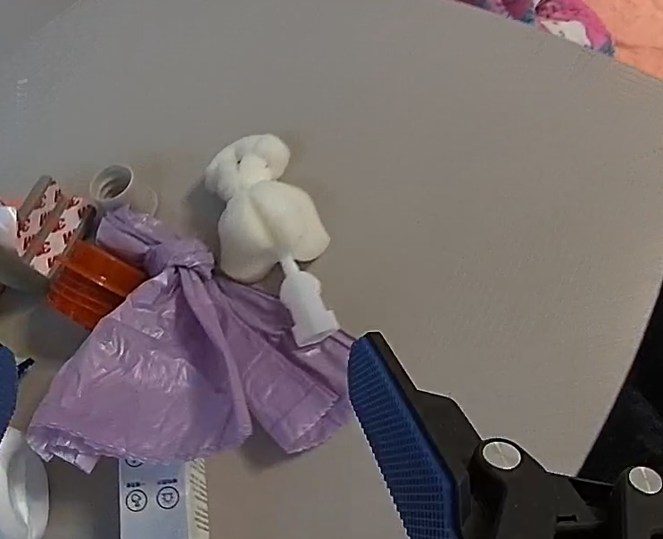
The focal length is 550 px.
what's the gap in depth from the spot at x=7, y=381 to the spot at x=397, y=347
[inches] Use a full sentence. The additional distance from the camera to the spot at x=397, y=347, beyond the spot at x=7, y=381, is 4.9 in.
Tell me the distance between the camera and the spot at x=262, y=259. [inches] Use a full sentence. The range from the camera to the spot at x=262, y=259 is 9.3 in.
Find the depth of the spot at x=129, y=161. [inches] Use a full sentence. The distance between the camera and the spot at x=129, y=161 comes out to 11.6 in.
